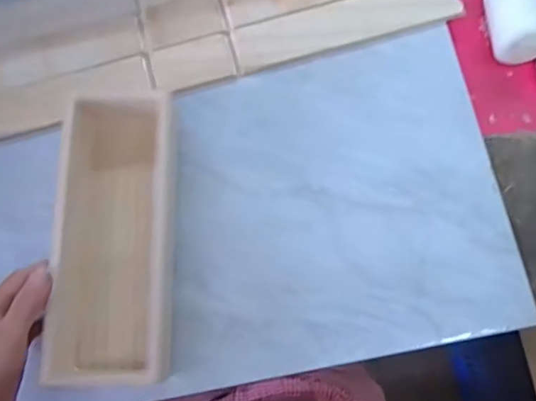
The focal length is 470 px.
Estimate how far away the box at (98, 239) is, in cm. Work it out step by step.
Edges: (111, 96), (105, 385)
Actual size ≈ 29.2 cm
Size in the image = √((111 - 105)² + (385 - 96)²) = 289 px
Depth = focal length × actual size / size in the image = 470 × 29.2 / 289 = 47.5 cm
